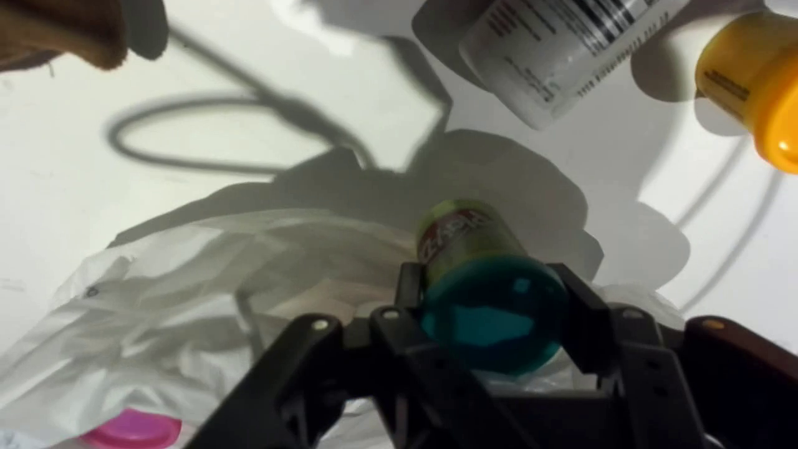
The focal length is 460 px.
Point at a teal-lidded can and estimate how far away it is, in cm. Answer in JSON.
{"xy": [494, 306], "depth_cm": 14.4}
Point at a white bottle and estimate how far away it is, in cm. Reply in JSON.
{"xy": [544, 47], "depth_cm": 14.3}
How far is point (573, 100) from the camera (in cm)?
15.6
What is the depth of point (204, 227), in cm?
21.6
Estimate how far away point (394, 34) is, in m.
0.180
